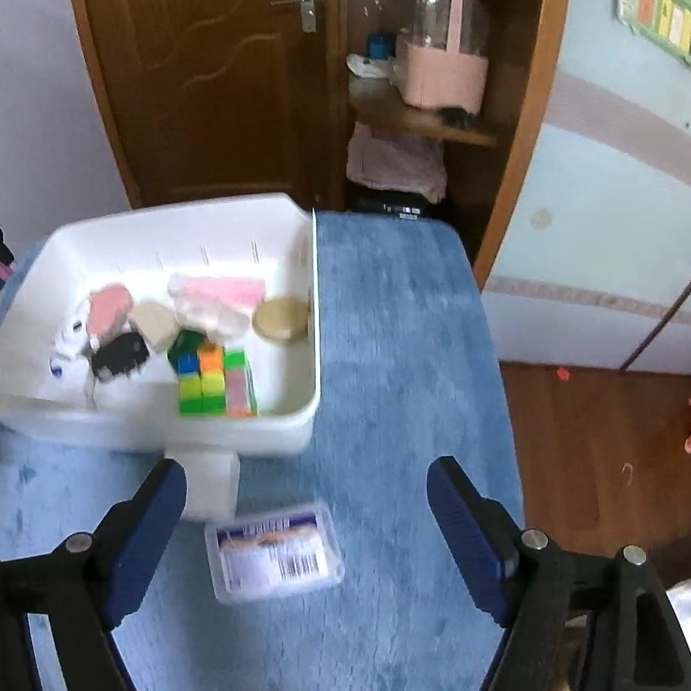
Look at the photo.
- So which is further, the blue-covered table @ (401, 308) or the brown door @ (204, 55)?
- the brown door
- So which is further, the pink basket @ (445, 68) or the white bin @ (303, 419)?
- the pink basket
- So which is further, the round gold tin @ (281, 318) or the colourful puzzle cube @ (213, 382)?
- the round gold tin
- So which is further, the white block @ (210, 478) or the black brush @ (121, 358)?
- the black brush
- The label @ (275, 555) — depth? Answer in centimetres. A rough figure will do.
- roughly 22 centimetres
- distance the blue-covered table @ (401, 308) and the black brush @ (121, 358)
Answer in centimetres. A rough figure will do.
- roughly 28 centimetres
